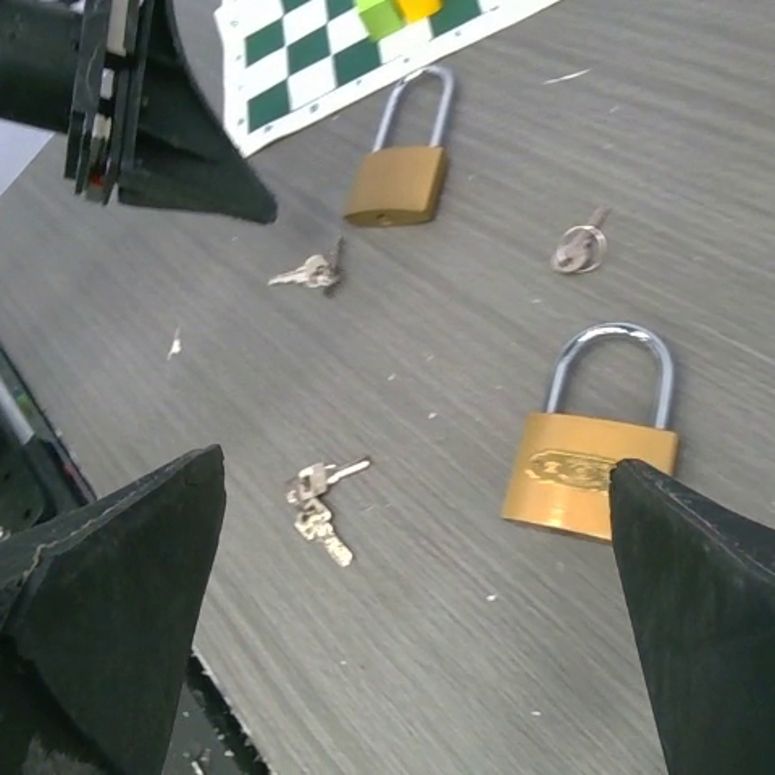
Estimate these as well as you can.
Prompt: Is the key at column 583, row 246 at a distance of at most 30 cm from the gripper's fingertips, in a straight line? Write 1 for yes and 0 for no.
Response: 1

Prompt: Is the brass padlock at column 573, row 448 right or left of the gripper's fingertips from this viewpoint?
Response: right

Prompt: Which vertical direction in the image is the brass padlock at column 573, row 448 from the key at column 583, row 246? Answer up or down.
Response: down

